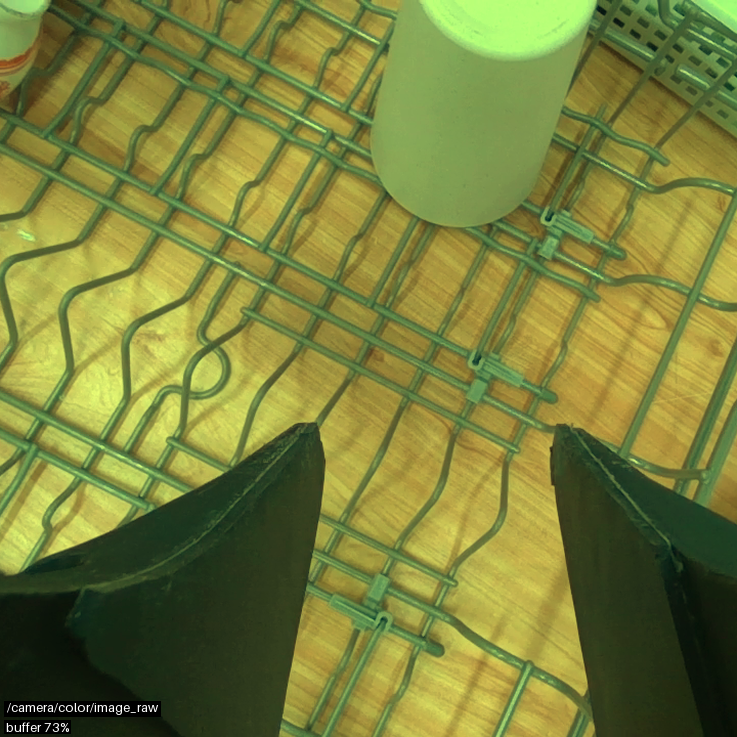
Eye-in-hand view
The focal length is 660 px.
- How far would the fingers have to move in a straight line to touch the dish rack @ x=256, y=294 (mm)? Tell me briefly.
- About 203 mm from the dish rack @ x=256, y=294.
